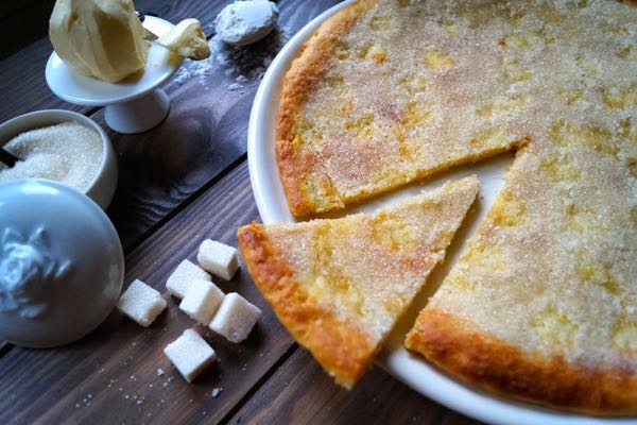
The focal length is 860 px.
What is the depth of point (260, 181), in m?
0.434
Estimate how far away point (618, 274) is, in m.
0.400
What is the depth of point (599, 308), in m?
0.390
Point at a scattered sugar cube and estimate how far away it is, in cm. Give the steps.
Position in the image: (190, 354)
Edge pixels: (174, 340), (206, 367)
Span in pixels = √((206 - 174)² + (367 - 340)²) = 42 px
Physical span ≈ 2.0 cm
Depth = focal length · physical span / span in pixels = 860 · 2.0 / 42 = 41.0 cm
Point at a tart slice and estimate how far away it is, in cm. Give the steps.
Position in the image: (353, 273)
Edge pixels: (276, 313), (478, 186)
Span in pixels = √((478 - 276)² + (313 - 186)²) = 239 px
Physical span ≈ 11.1 cm
Depth = focal length · physical span / span in pixels = 860 · 11.1 / 239 = 39.9 cm
